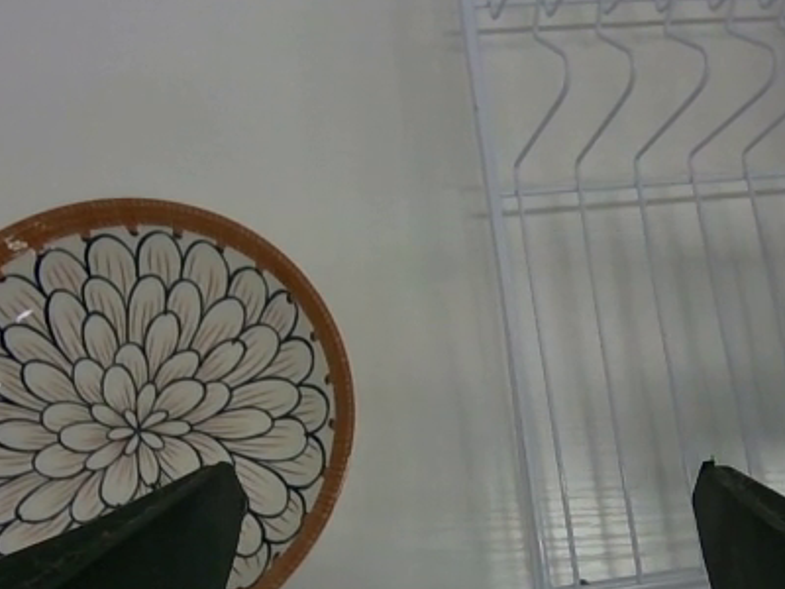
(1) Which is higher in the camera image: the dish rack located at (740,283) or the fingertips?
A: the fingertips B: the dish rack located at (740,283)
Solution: B
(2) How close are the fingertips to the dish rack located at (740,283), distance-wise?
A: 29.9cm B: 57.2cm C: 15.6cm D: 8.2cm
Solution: A
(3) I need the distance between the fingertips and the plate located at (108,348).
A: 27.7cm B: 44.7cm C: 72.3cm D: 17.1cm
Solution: A
